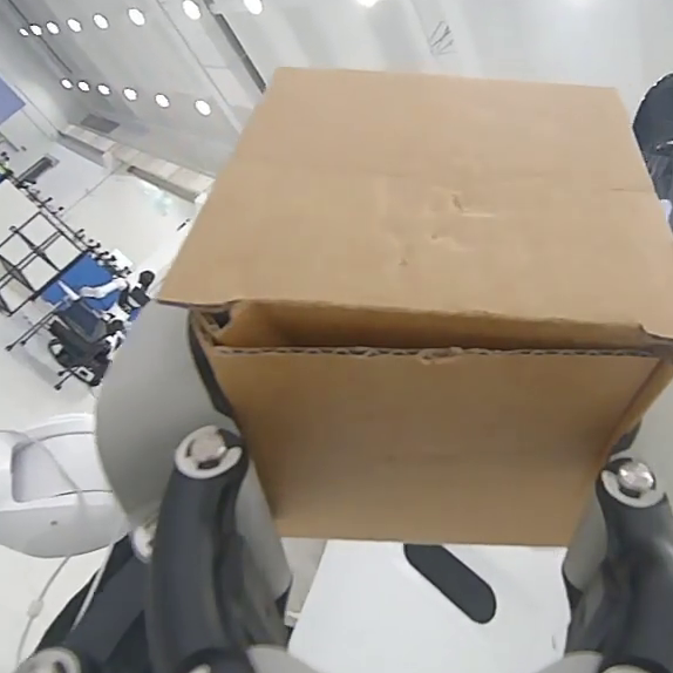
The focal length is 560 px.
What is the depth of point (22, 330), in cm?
572.3
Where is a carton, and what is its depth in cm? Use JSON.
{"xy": [429, 297], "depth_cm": 8.8}
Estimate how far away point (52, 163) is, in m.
6.509
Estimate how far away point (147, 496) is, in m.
0.089
